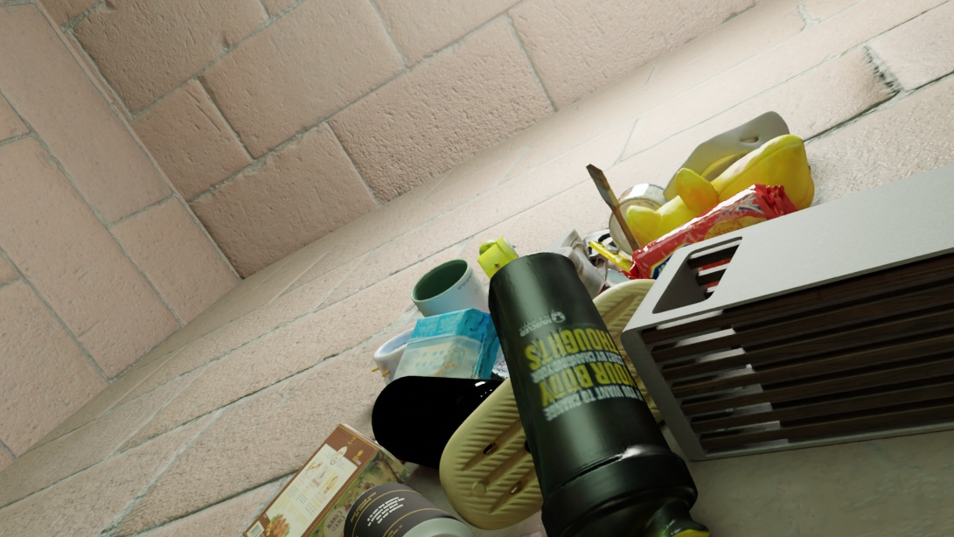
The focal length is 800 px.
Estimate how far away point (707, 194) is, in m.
0.80
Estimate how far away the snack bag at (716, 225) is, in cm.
77.1
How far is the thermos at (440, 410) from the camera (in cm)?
72.9
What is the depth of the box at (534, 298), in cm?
94.6
